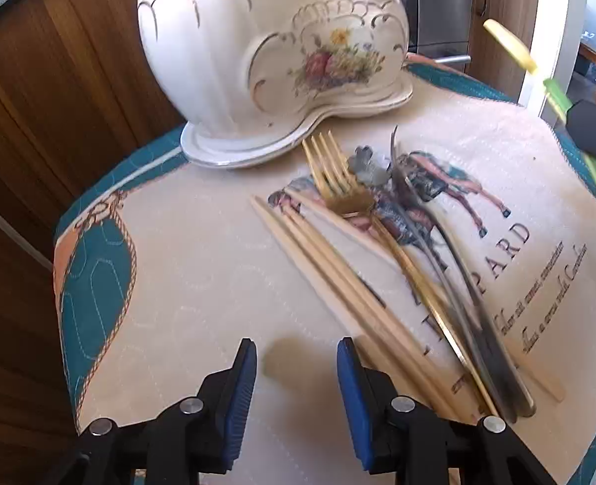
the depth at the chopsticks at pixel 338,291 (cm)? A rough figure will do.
Around 14 centimetres.
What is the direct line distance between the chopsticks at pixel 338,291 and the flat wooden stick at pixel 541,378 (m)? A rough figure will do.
Best guess: 0.11 metres.
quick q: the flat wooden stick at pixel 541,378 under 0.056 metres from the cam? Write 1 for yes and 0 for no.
0
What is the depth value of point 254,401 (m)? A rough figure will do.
Depth: 0.12 metres.
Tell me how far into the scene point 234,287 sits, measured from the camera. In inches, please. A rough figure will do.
Its depth is about 6 inches.
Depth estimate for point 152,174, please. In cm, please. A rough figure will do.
21 centimetres, roughly.
